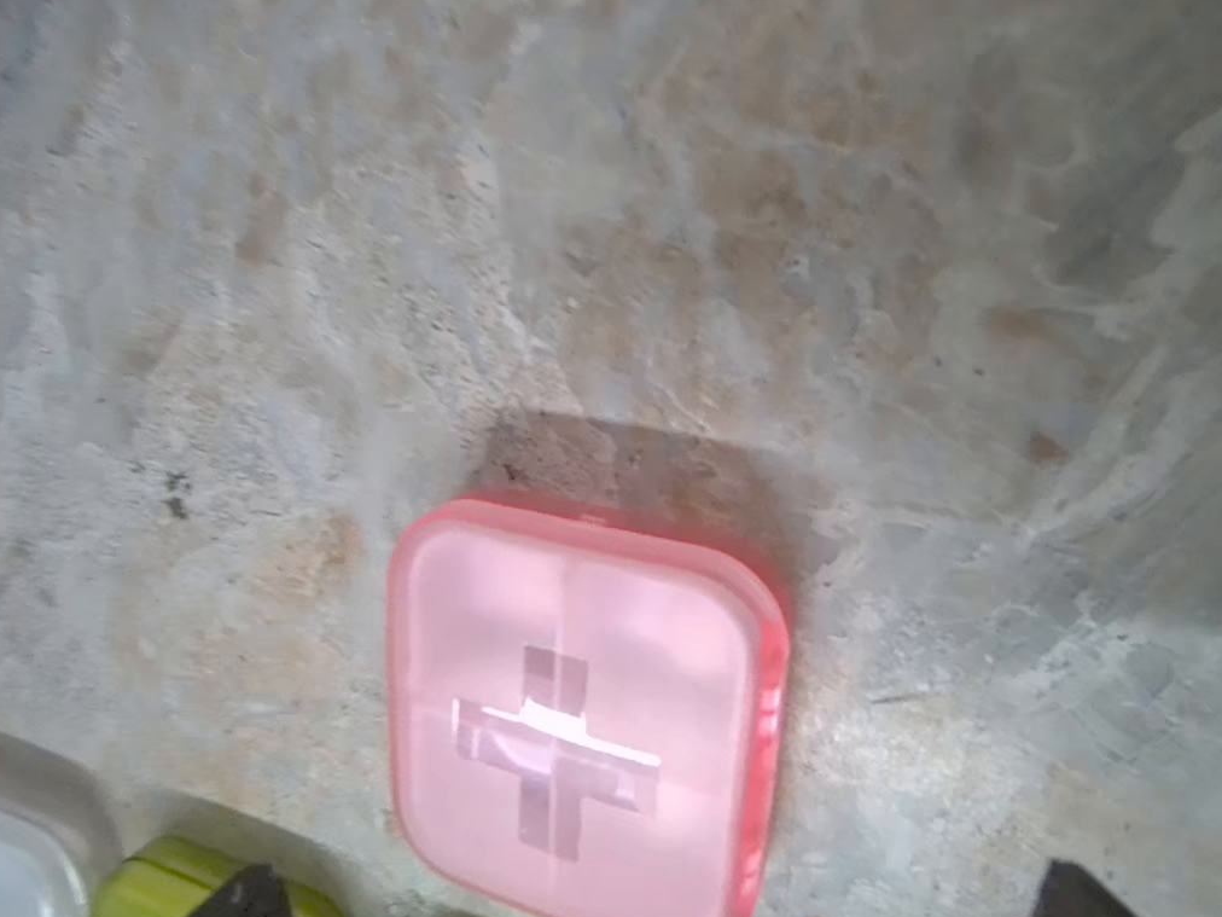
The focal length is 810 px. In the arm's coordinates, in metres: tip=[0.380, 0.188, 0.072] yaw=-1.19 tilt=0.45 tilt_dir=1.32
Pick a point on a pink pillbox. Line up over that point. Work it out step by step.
Pink pillbox: at (581, 642)
Going straight down, the gripper lands at: (735, 731)
Offset right in the picture ≈ -0.027 m
Offset up in the picture ≈ 0.009 m
Picture right, in the arm's axes = (cos(yaw), sin(yaw)) = (cos(-1.19), sin(-1.19)) = (0.372, -0.928)
Picture up, in the arm's axes = (-sin(yaw), cos(yaw)) = (0.928, 0.372)
Move = offset right * picture right + offset up * picture up = -0.027 * (0.372, -0.928) + 0.009 * (0.928, 0.372) = (-0.002, 0.028) m
Target = tip + move = (0.380, 0.188) + (-0.002, 0.028) = (0.378, 0.216) m
Distance to move = sqrt((-0.002)^2 + 0.028^2) = 0.028 m
Lined up to begin with (within 0.02 m)? 0.028 >= 0.02, so no
